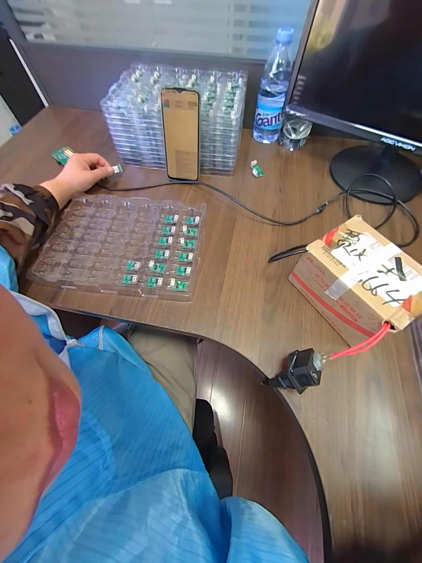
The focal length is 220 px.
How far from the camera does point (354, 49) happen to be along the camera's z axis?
784 millimetres

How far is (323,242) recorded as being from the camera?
30.1cm

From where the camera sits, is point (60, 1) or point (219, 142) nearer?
point (219, 142)

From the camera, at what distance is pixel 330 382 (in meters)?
0.301

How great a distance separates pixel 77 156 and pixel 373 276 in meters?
0.549

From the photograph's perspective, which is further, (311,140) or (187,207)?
(311,140)

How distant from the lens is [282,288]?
0.372 metres

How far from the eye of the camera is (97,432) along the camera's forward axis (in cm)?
16.3

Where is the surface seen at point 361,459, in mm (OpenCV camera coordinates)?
(184, 218, 264)

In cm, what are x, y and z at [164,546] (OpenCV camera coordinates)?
(-3.0, 17.2, 14.1)

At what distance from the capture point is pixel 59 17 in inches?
43.14

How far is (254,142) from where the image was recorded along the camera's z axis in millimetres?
581

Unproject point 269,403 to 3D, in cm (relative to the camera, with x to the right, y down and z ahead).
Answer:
(25.2, 52.7, 93.2)

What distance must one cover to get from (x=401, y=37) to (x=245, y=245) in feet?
3.188

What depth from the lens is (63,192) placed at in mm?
433

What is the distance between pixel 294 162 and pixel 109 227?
1.540 feet

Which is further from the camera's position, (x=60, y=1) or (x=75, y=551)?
(x=60, y=1)

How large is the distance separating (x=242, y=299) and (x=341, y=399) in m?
0.192

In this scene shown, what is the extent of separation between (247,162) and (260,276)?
0.325 m

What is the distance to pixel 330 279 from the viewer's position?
0.953ft

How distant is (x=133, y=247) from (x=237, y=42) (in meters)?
0.513

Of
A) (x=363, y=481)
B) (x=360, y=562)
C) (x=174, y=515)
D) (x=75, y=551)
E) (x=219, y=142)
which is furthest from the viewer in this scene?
(x=219, y=142)

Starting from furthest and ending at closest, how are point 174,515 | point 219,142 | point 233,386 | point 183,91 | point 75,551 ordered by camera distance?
point 233,386
point 219,142
point 183,91
point 174,515
point 75,551
